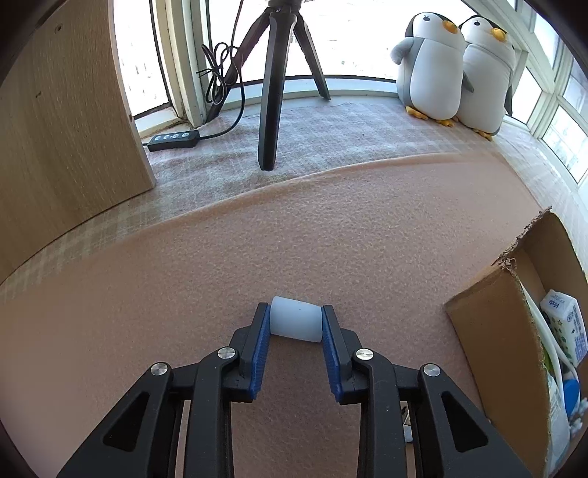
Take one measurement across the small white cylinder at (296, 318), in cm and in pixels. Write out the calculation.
Physical size ≈ 2.1 cm
Edge pixels: (292, 338), (300, 301)
Apparent size = √((300 − 292)² + (338 − 301)²) = 38 px
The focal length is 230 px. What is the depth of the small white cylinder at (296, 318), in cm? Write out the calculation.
Depth = focal length × physical size / apparent size = 230 × 2.1 / 38 = 12.7 cm
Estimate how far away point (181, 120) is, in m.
0.252
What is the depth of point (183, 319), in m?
0.129
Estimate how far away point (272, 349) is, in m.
0.123
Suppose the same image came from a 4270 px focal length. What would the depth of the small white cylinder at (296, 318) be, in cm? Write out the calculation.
Depth = focal length × physical size / apparent size = 4270 × 2.1 / 38 = 236.0 cm
